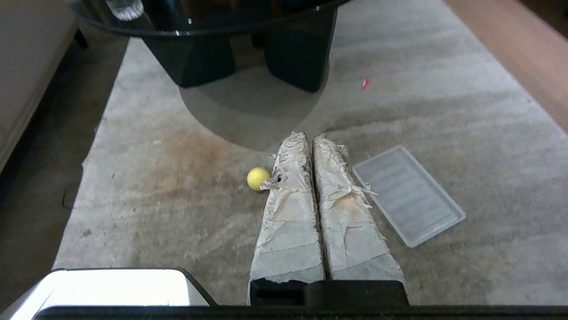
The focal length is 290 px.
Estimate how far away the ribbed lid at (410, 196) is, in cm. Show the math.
Real span ≈ 27.3 cm
Opposite edges: (380, 154), (438, 233)
Span in pixels = sqrt((438 - 380)^2 + (233 - 154)^2) = 98 px
Depth = focal length * real span / span in pixels = 290 * 27.3 / 98 = 80.8 cm
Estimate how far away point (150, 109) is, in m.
1.097
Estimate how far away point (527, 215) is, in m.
0.737
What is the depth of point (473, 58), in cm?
110.4
